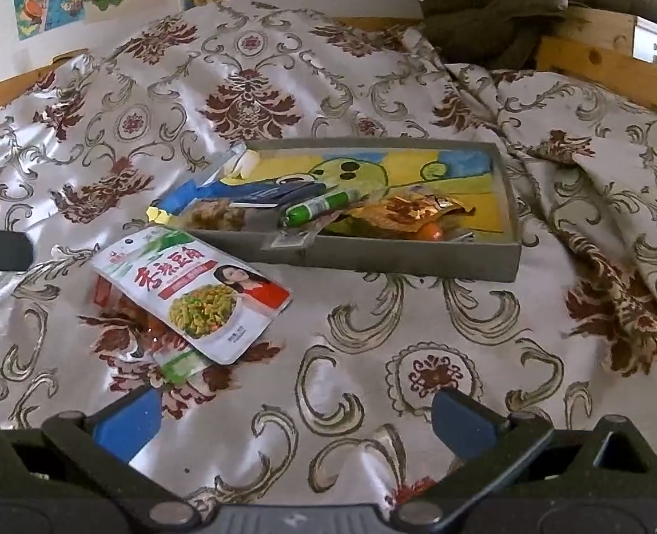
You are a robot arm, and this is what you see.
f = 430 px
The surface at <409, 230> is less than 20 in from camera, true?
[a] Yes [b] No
a
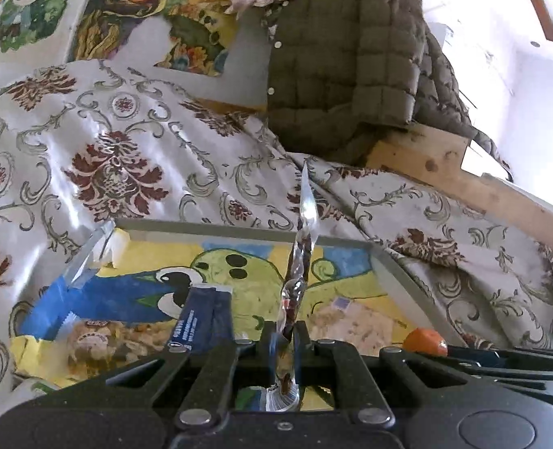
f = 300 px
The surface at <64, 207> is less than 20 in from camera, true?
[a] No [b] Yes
b
